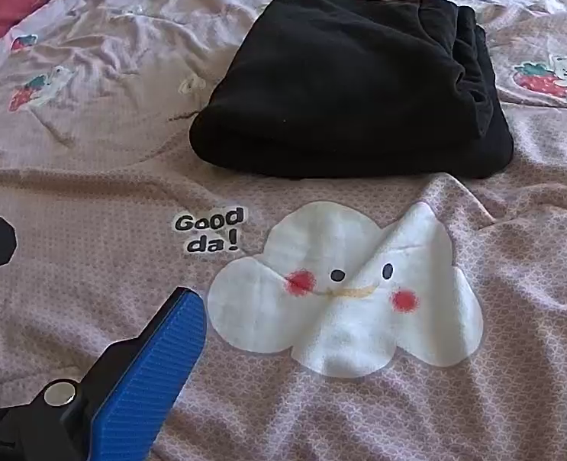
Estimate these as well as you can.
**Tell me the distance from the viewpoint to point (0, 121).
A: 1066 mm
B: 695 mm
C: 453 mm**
C: 453 mm

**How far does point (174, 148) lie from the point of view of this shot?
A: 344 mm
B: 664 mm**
A: 344 mm

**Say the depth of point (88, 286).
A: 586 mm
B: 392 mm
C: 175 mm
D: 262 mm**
D: 262 mm

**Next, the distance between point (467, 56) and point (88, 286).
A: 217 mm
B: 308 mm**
B: 308 mm

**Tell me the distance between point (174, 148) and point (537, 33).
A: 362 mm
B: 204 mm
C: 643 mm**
A: 362 mm

